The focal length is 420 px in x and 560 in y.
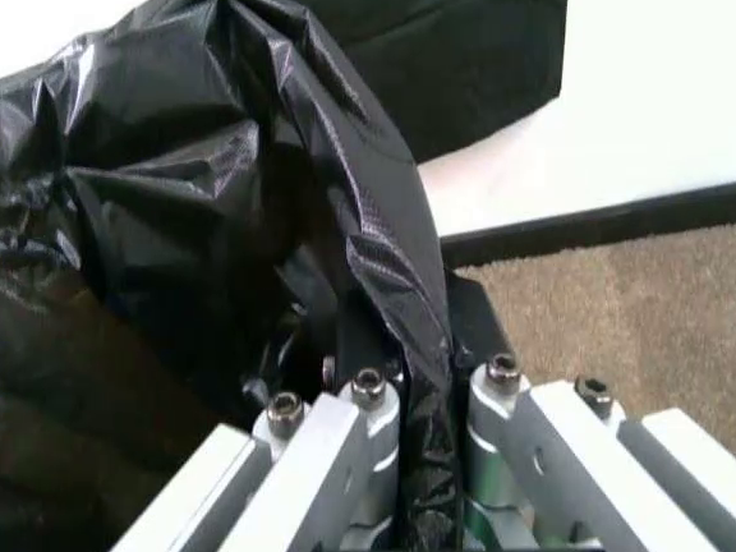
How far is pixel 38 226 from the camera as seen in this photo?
139 mm

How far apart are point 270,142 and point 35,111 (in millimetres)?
81

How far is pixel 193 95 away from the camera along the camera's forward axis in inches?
4.92

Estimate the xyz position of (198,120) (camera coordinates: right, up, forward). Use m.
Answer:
(-0.053, 0.037, 0.128)

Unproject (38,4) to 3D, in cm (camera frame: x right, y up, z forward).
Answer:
(-30.0, 18.5, 36.4)

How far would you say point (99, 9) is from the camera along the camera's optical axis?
36.3cm

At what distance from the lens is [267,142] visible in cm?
12.8

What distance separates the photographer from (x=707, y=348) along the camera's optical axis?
0.509 m

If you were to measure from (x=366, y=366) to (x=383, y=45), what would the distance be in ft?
0.961

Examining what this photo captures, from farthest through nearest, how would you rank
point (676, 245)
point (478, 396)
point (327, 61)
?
point (676, 245)
point (327, 61)
point (478, 396)

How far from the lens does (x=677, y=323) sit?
52.9 centimetres

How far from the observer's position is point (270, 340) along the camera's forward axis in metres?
0.152

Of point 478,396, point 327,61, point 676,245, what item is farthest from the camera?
point 676,245

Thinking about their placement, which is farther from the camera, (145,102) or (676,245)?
(676,245)

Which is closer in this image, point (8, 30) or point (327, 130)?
point (327, 130)

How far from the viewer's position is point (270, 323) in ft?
0.489

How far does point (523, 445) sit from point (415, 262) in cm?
4.2

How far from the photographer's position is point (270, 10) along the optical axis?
12.4 centimetres

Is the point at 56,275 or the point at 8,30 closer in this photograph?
the point at 56,275

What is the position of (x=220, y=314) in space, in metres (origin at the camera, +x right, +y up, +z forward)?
(-0.054, -0.010, 0.148)

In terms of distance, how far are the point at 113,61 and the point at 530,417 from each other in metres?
0.138

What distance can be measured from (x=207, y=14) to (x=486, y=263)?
54.5 centimetres

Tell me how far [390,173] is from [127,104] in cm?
8.5
